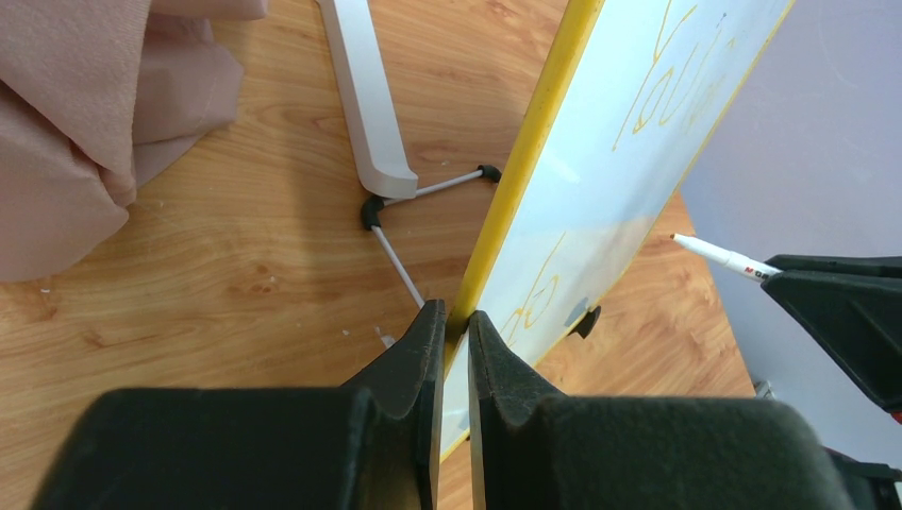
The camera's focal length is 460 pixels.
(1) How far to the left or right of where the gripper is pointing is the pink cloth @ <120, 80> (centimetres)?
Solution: left 8.5 centimetres
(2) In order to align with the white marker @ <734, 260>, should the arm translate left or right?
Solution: right
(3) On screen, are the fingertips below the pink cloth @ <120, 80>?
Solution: yes
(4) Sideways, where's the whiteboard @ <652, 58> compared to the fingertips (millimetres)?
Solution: right 60 millimetres
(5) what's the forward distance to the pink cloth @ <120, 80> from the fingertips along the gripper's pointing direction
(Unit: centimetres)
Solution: 2.5 centimetres
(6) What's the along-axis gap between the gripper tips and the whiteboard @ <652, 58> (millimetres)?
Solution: 59 millimetres
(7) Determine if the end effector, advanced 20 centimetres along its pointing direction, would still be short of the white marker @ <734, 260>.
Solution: no
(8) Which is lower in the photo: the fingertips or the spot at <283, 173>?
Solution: the fingertips
